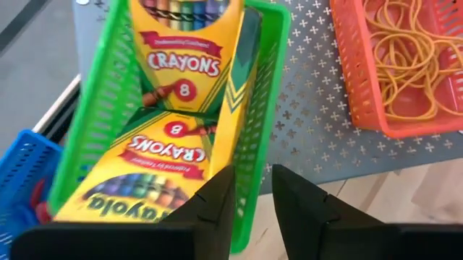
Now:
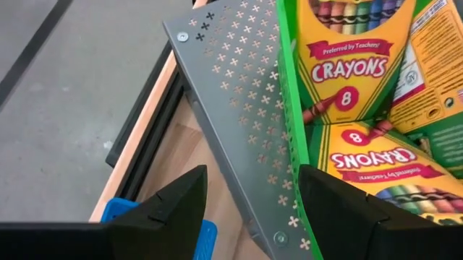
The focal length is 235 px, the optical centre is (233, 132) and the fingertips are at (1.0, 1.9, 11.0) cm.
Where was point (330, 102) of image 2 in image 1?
[169, 90]
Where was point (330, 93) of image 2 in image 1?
[167, 81]
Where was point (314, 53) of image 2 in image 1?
[147, 41]
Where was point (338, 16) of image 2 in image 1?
[165, 10]
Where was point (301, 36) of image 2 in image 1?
[134, 22]
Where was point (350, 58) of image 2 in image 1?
[182, 52]
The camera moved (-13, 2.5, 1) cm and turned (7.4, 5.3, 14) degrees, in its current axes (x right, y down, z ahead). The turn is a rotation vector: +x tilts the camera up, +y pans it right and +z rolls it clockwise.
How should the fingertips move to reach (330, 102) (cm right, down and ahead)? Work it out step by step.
Same point in image 1: (169, 90)
Lens distortion: small
Corrected for the turn = (169, 90) rotated by (-7.4, -5.3, -14) degrees = (141, 139)
Shift in x = 141 - 330 = -189 px
Pixels from centre = 141 - 233 = -92 px
Depth = (focal length * move right - pixels from centre * move ahead) / shift = (235 * (-13) - (-92) * 1) / (-189) = (-3055 - (-92)) / (-189) = -2963 / (-189) = 15.7 cm
Right of the camera = (x - centre x) * depth / focal length = (330 - 233) * 15.7 / 235 = 6.5 cm
Down from the camera = (y - centre y) * depth / focal length = (102 - 132) * 15.7 / 235 = -2.0 cm
From the fingertips = (right, down, depth) - fingertips = (6.5, -2.0, 15.7) - (1.0, 1.9, 11.0) = (5.5, -3.9, 4.7) cm
Between the fingers? no
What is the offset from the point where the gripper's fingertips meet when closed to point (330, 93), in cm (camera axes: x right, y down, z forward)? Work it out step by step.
Same point in image 1: (167, 81)
Lens distortion: small
Corrected for the turn = (167, 81) rotated by (-7.4, -5.3, -14) degrees = (137, 131)
Shift in x = 137 - 330 = -193 px
Pixels from centre = 137 - 233 = -96 px
Depth = (focal length * move right - pixels from centre * move ahead) / shift = (235 * (-13) - (-96) * 1) / (-193) = (-3055 - (-96)) / (-193) = -2959 / (-193) = 15.3 cm
Right of the camera = (x - centre x) * depth / focal length = (330 - 233) * 15.3 / 235 = 6.3 cm
Down from the camera = (y - centre y) * depth / focal length = (93 - 132) * 15.3 / 235 = -2.5 cm
From the fingertips = (right, down, depth) - fingertips = (6.3, -2.5, 15.3) - (1.0, 1.9, 11.0) = (5.3, -4.4, 4.3) cm
Between the fingers? no
